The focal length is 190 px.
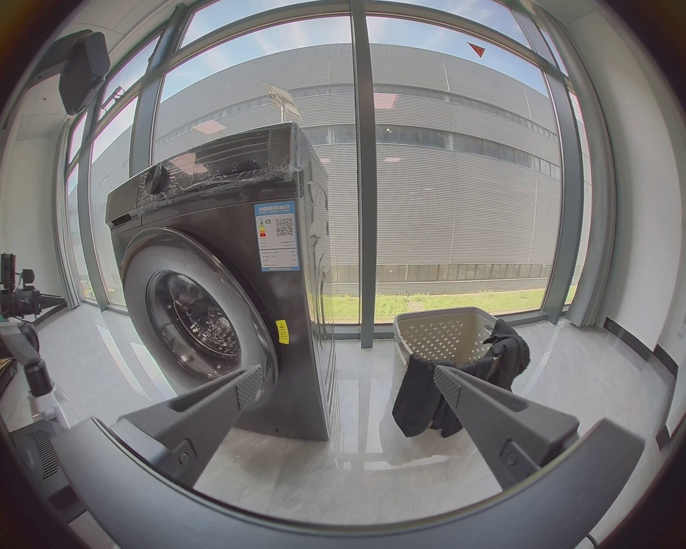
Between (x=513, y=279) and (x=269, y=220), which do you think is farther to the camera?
(x=513, y=279)

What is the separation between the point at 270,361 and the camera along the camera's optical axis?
303mm

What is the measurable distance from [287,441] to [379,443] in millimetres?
313

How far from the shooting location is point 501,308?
3.392 ft

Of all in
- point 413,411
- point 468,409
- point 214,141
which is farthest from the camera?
point 413,411

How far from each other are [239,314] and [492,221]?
1.243 meters

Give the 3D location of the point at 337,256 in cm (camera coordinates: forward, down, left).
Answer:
(95.3, -9.2, 3.0)

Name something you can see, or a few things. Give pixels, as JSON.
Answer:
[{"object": "tall glass window wall", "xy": [442, 178]}]

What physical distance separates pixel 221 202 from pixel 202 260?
99mm

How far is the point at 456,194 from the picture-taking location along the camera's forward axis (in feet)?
2.744

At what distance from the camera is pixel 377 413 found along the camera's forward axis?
0.593 m

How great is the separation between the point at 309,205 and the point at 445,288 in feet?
3.181

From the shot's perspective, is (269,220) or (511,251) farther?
(511,251)

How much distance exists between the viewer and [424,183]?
0.829 m

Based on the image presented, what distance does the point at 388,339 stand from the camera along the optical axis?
1031 millimetres

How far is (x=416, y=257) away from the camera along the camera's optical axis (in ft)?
3.130

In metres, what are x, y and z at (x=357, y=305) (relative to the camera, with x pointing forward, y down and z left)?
(1.027, 0.174, -0.075)

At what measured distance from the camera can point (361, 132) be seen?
645mm
